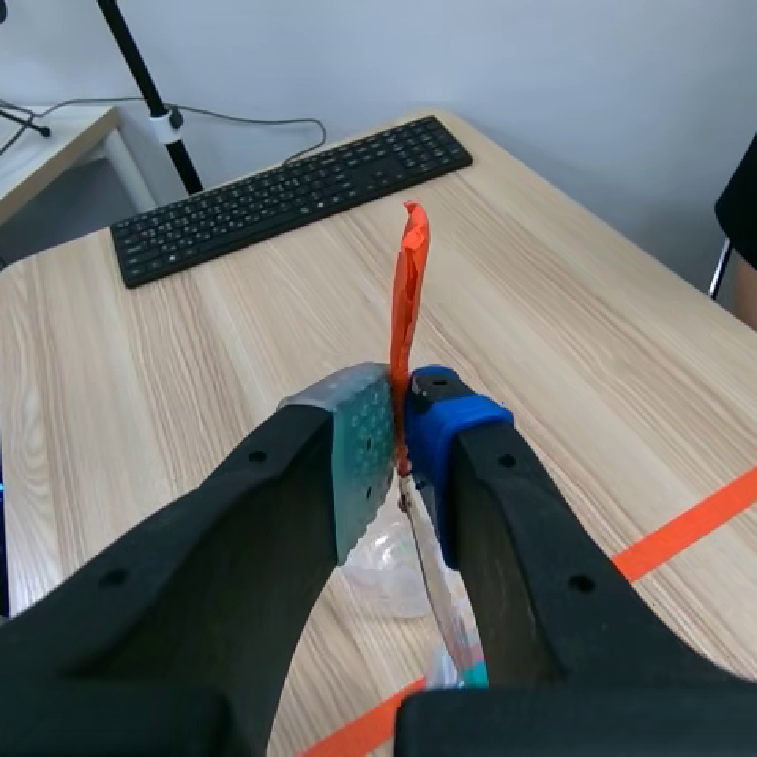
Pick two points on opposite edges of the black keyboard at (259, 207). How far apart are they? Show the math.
True size ≈ 41.8 cm
Edge pixels: (117, 257), (456, 140)
Apparent size = √((456 - 117)² + (257 - 140)²) = 359 px
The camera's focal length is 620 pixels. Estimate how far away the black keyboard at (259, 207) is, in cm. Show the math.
Distance from the camera = focal length · true size / apparent size = 620 · 41.8 / 359 = 72.2 cm
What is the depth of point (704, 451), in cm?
45.5
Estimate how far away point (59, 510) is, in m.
0.482
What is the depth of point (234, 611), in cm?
7.6
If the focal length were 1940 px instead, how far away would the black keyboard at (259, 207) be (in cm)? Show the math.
Distance from the camera = focal length · true size / apparent size = 1940 · 41.8 / 359 = 225.9 cm
